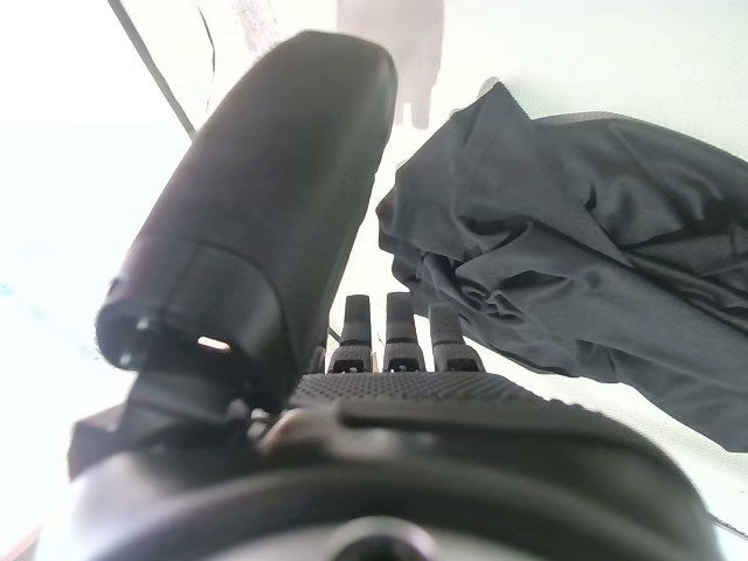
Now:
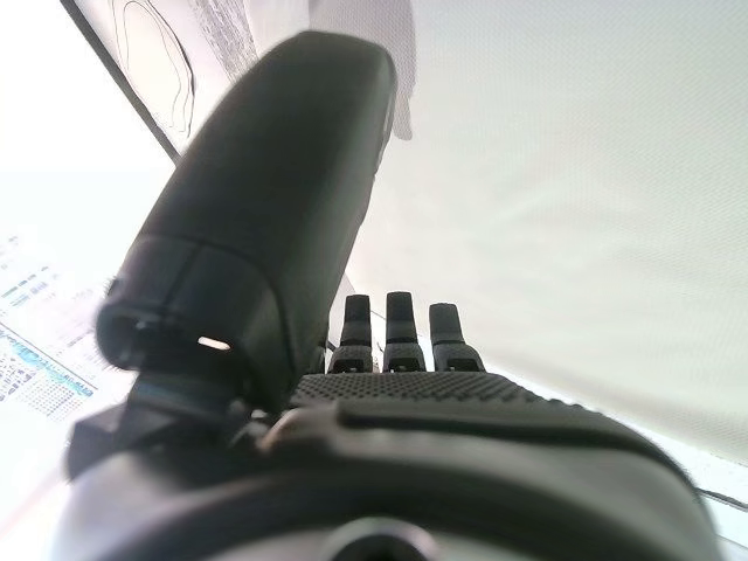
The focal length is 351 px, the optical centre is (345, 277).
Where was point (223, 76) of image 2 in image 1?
[245, 54]
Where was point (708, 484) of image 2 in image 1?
hidden
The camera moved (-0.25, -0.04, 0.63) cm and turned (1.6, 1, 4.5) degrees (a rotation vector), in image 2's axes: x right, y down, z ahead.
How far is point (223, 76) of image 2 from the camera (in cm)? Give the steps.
Match in image 1: (245, 54)
Lens distortion: small
Corrected for the turn = (245, 54) rotated by (-1.6, -1, -4.5) degrees = (223, 75)
Parallax in y = 75 − 76 = -1 px, too small to triangulate
Estimated depth ≈ 144.6 cm
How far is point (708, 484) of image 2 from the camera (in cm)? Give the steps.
Match in image 1: hidden, so can't triangulate
Estimated depth ≈ 38.2 cm
